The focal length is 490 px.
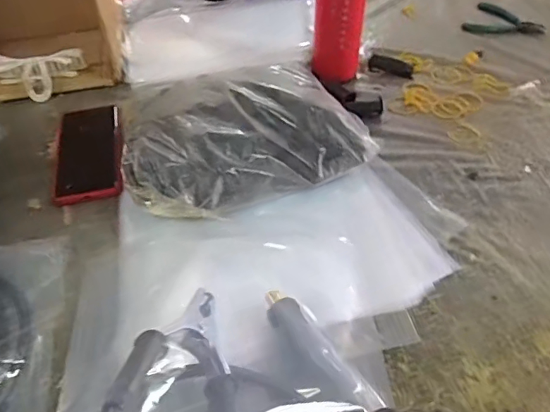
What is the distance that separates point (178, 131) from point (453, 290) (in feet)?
1.039

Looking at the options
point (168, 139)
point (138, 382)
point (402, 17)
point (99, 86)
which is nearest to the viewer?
point (138, 382)

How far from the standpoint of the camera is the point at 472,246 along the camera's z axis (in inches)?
19.40

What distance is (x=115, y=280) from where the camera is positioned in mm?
450

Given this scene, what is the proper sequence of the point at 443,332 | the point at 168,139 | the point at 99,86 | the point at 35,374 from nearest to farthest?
1. the point at 35,374
2. the point at 443,332
3. the point at 168,139
4. the point at 99,86

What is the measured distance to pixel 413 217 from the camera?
51.6cm

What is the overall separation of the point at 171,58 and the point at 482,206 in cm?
47.9

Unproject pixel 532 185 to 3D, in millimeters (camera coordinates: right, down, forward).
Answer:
(277, -22, 549)

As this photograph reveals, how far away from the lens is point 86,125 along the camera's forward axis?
2.132 ft

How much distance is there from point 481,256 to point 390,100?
0.263 meters

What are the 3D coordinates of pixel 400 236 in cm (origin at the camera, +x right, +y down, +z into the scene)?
(12.4, 3.0, 49.9)

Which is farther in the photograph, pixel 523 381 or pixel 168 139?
pixel 168 139

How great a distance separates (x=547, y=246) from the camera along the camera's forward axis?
1.608 feet

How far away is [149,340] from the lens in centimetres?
31.2

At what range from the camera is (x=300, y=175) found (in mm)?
529

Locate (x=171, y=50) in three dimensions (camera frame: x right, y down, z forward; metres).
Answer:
(-0.158, -0.237, 0.744)

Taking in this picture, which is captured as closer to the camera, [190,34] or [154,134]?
[154,134]

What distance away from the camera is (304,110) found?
1.747ft

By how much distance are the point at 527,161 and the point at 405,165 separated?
0.139 meters

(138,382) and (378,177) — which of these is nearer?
(138,382)

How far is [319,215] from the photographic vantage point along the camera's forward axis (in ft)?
1.690

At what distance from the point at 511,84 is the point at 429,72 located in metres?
0.108

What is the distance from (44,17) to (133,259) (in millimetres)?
522
